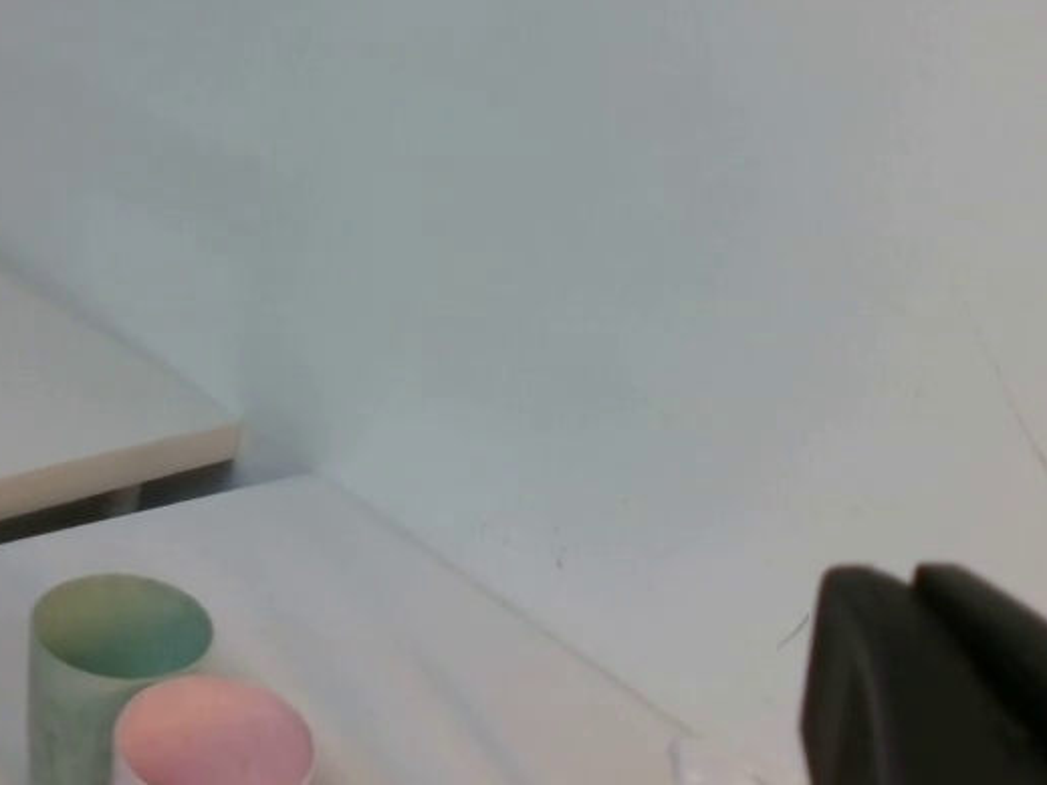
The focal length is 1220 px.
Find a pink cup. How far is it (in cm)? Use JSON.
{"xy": [194, 729], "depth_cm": 50.3}
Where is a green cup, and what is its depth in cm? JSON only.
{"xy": [113, 634], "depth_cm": 55.9}
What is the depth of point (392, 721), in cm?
61.3
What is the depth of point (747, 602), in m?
0.655
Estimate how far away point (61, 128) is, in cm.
99.8
